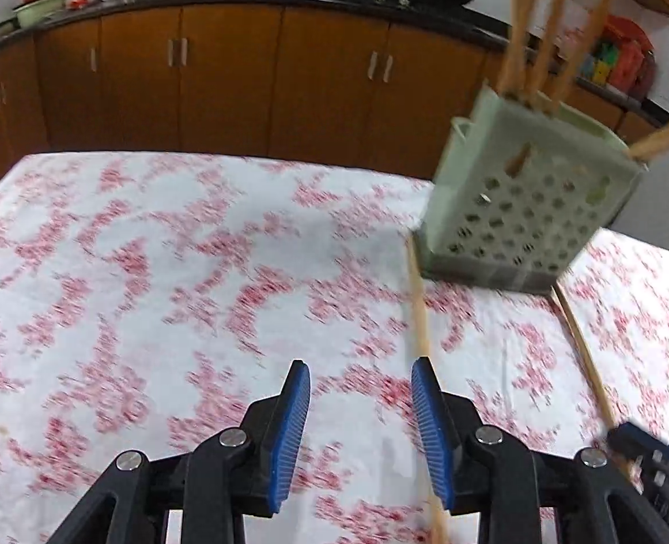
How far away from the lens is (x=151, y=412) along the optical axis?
15.4 cm

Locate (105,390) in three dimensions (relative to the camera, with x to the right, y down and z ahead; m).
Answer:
(-0.124, 0.062, 0.154)

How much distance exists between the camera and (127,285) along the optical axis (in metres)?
0.20

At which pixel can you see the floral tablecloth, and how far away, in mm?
(132, 274), 212 mm

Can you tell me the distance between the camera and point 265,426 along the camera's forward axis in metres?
0.09

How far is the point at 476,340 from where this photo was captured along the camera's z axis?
219mm

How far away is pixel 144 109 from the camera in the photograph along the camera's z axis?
1.19 meters

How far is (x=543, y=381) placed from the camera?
201mm

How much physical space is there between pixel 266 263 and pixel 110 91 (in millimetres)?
1433

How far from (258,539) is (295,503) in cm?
2.5

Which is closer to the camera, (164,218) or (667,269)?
(164,218)

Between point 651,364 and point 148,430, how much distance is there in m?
0.39

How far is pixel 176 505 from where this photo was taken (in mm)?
65

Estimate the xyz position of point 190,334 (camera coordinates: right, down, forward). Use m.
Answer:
(-0.083, 0.035, 0.190)

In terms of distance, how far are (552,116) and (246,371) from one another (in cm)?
21.7

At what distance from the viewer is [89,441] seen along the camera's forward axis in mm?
132

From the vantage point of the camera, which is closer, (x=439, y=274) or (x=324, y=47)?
(x=439, y=274)

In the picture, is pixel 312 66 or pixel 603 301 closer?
pixel 603 301
